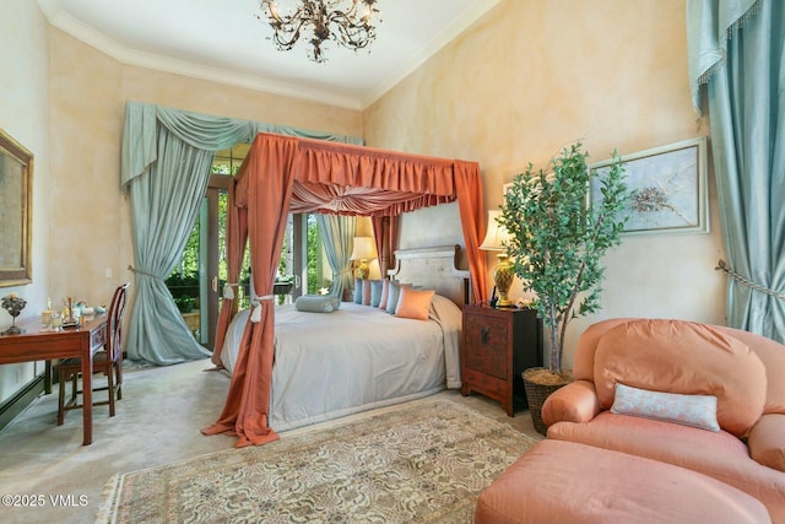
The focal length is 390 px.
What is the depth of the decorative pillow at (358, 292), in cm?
521.5
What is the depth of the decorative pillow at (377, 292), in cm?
491.4
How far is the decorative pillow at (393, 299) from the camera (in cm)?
440.6
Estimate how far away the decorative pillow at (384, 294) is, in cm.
466.8
